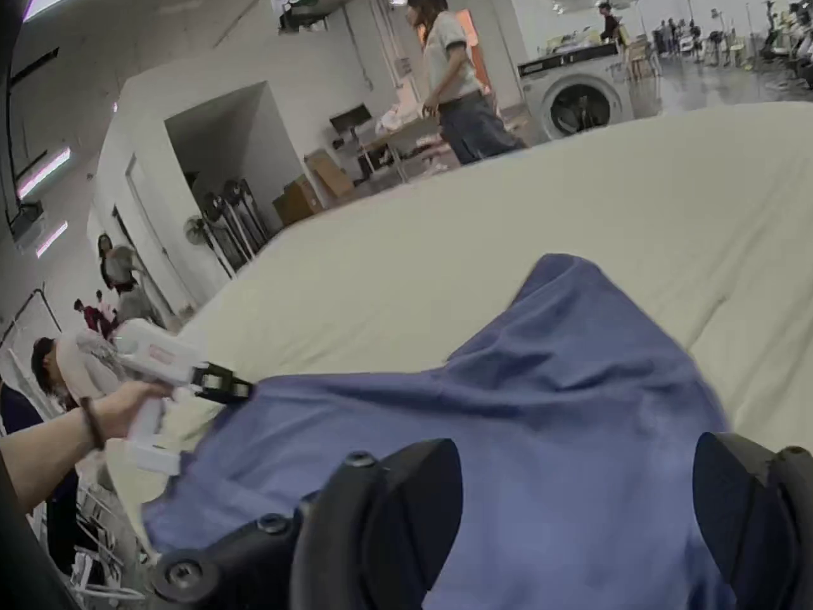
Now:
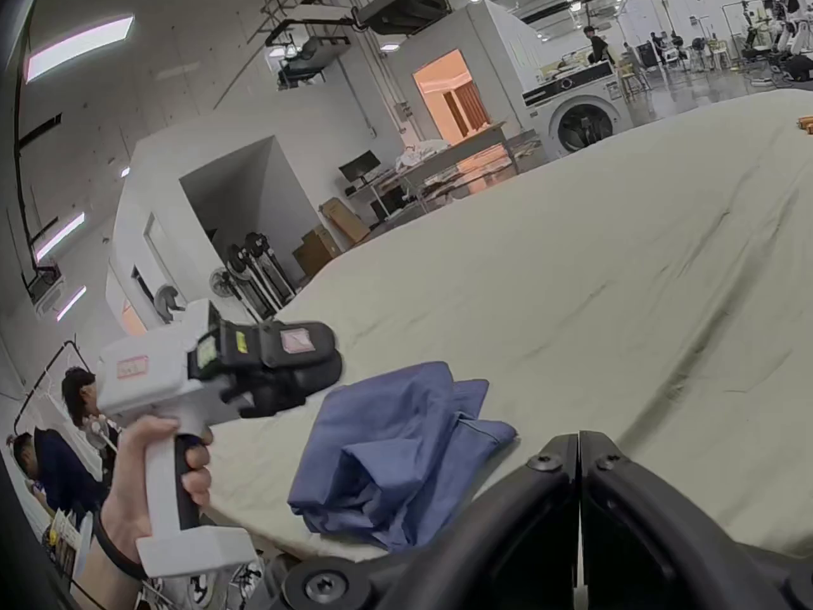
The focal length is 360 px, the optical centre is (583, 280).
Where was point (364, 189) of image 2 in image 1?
[352, 144]
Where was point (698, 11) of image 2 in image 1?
[721, 5]
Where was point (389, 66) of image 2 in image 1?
[394, 19]
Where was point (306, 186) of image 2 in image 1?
[293, 135]
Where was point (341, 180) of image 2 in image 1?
[330, 131]
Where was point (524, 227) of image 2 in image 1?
[463, 245]
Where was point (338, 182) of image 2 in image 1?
[327, 134]
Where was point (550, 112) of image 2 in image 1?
[545, 87]
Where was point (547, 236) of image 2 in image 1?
[483, 268]
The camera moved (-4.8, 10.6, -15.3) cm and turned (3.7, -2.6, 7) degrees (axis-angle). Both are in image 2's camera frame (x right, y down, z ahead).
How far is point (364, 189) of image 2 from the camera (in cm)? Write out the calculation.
In image 1: (352, 144)
Lens distortion: too large to triangulate
Estimated depth ≈ 567.5 cm
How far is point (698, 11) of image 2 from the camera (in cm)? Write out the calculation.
In image 1: (721, 5)
Lens distortion: too large to triangulate
Estimated depth ≈ 632.9 cm
